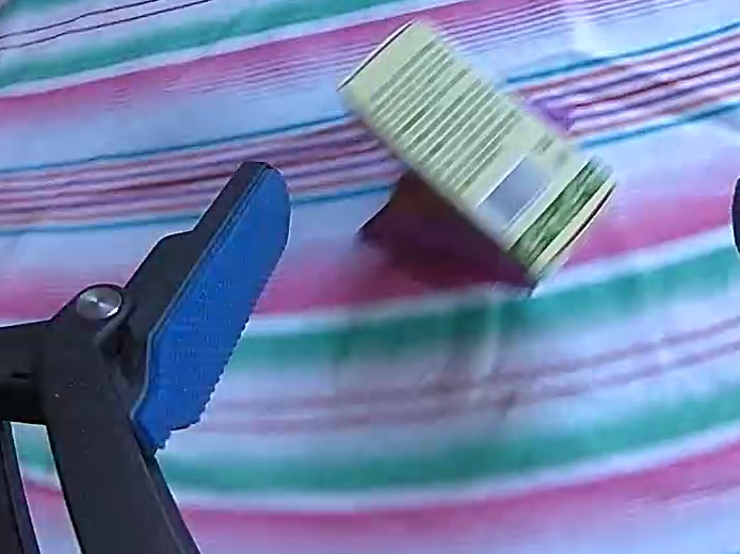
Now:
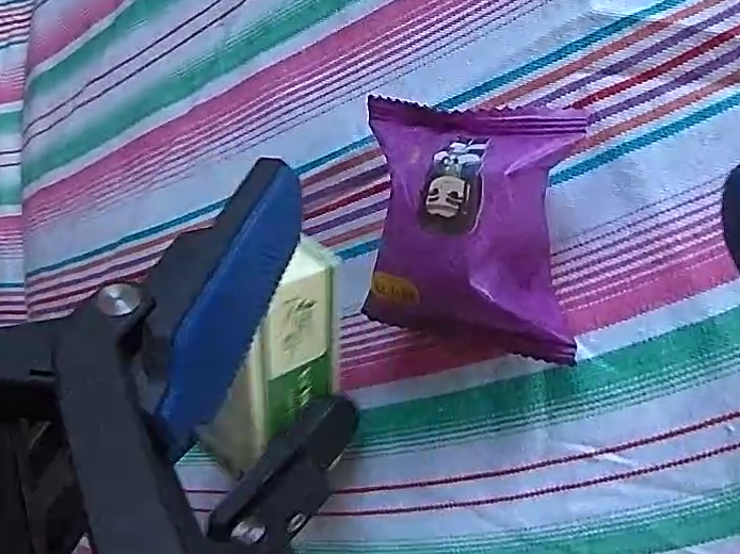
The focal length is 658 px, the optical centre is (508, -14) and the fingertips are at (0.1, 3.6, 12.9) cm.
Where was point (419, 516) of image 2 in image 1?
[369, 426]
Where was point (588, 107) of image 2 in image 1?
[560, 113]
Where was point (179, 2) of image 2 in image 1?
out of view
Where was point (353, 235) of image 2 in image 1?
[354, 181]
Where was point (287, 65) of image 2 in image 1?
[307, 40]
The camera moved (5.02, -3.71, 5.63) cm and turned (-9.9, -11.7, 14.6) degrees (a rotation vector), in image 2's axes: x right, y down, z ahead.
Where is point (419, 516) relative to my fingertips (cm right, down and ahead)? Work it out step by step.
Match in image 1: (369, 426)
Lens distortion: too large to triangulate
Depth by eye ≈ 13.7 cm
Right of the camera ≈ -2.5 cm
Down from the camera ≈ 14.7 cm
Offset = (right, down, depth) − fingertips = (-2.5, 14.7, 13.7) − (0.1, 3.6, 12.9) = (-2.6, 11.1, 0.8) cm
Between the fingers? no
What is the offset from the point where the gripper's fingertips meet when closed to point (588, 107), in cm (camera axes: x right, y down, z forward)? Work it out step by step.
Match in image 1: (560, 113)
Lens distortion: small
Without the rotation = (560, 113) rotated by (9.9, 11.7, -14.6) degrees = (713, -34)
Disparity in y = -34 − 107 = -141 px
Pixels from centre = -34 − (-14) = -20 px
Depth = (focal length × move down − pixels from centre × move ahead) / disparity = (658 × (-3.71) − (-20) × 5.63) / (-141) = (-2441.18 − (-112.6)) / (-141) = -2328.58 / (-141) = 16.5 cm
Right of the camera = (x − centre x) × depth / focal length = (588 − 508) × 16.5 / 658 = 2.0 cm
Down from the camera = (y − centre y) × depth / focal length = (107 − (-14)) × 16.5 / 658 = 3.0 cm
Offset = (right, down, depth) − fingertips = (2.0, 3.0, 16.5) − (0.1, 3.6, 12.9) = (1.9, -0.6, 3.6) cm
Between the fingers? no
